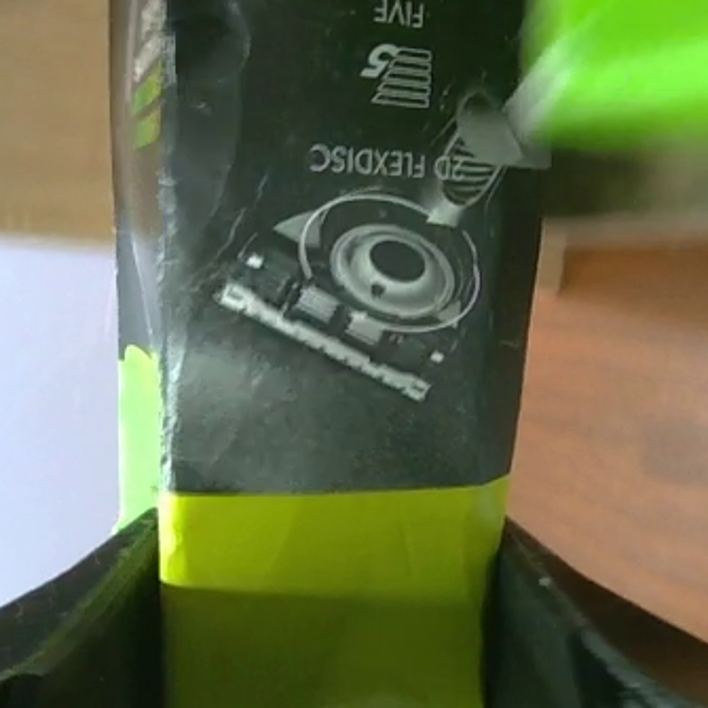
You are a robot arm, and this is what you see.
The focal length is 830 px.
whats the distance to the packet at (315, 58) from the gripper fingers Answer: About 8.0 cm from the packet at (315, 58).
